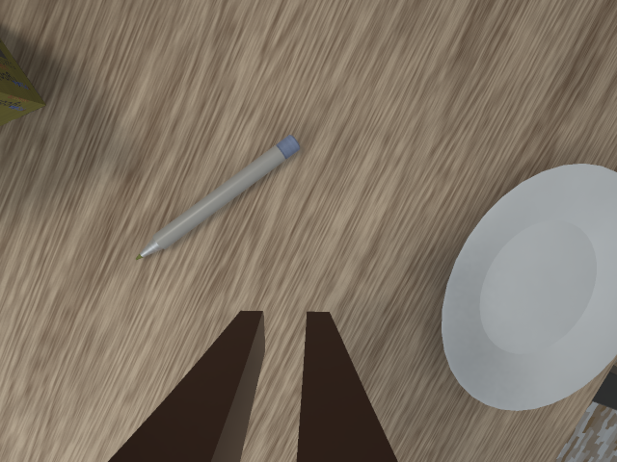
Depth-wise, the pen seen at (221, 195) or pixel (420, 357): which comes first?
The pen seen at (221, 195).
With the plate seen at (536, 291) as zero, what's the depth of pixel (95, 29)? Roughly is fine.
-0.11 m.
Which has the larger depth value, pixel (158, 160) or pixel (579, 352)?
Pixel (579, 352).
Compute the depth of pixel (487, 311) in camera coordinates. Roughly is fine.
0.27 m.
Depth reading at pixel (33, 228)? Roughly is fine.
0.18 m.
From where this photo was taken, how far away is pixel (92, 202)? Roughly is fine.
0.19 m.
